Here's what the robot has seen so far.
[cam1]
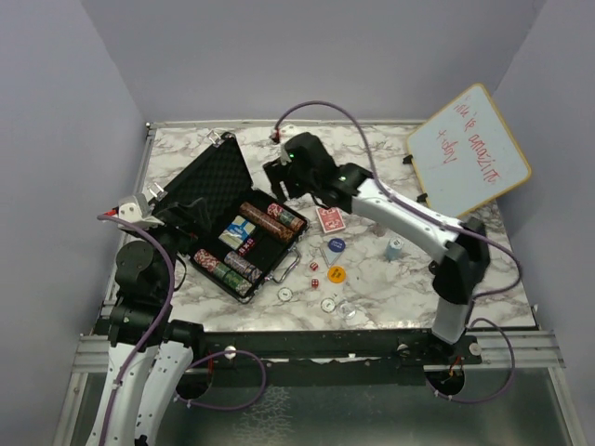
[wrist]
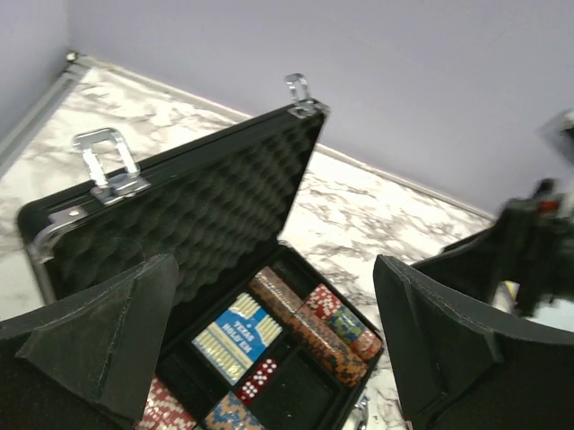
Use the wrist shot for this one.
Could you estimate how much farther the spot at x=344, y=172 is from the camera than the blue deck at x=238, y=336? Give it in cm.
34.0
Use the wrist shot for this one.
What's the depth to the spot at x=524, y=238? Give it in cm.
24.0
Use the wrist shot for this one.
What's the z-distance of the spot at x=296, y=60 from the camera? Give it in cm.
63.1
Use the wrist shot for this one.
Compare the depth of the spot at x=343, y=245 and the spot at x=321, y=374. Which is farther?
spot at x=343, y=245
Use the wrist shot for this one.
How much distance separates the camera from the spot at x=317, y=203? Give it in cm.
64.4
